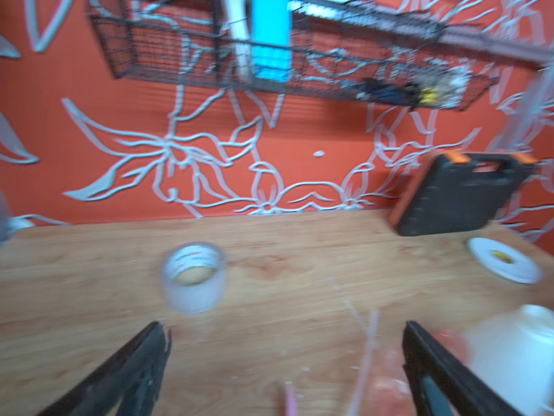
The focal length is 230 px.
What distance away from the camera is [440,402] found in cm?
7.7

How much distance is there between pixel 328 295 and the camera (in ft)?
1.226

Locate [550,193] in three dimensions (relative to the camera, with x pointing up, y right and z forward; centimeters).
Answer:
(3.7, 72.9, 58.7)

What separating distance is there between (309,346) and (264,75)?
0.330 metres

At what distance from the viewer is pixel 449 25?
1.495 feet

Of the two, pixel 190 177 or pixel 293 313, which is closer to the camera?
pixel 293 313

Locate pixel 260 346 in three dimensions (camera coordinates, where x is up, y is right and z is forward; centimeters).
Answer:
(-16.4, -2.0, 30.2)

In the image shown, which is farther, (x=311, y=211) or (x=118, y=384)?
(x=311, y=211)

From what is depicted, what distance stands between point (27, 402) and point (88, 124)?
340mm

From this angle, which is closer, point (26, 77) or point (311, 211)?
point (26, 77)

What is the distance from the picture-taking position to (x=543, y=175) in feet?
1.964

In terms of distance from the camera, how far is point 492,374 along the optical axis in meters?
0.220

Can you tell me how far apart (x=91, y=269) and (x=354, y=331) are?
40.7 cm

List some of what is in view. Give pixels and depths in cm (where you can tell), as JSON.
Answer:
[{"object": "cream-white bottle", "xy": [514, 353], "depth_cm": 20.7}, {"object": "clear tape roll", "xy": [194, 277]}]

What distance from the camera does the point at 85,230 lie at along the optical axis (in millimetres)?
446

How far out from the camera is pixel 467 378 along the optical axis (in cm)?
6.6

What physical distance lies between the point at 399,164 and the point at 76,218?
0.735 meters

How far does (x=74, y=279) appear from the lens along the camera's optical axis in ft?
1.181
